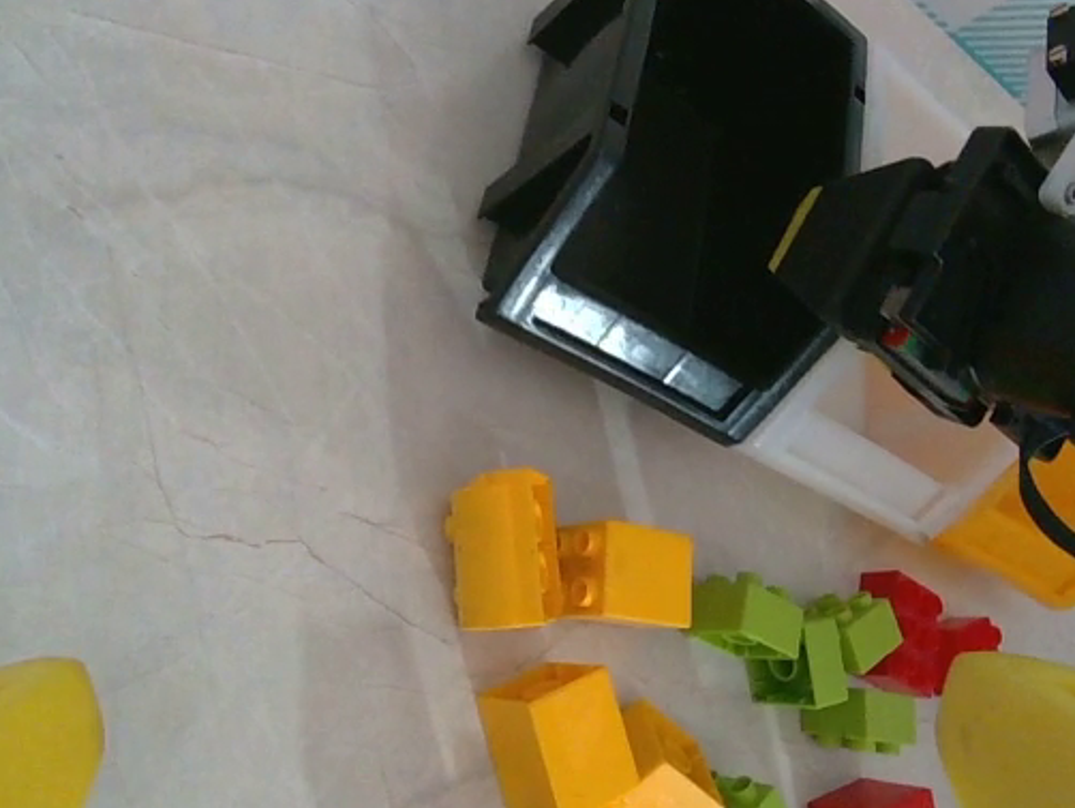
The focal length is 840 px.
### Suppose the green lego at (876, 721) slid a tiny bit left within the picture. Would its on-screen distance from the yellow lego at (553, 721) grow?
no

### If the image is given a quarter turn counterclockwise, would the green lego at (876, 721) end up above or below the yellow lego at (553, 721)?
above

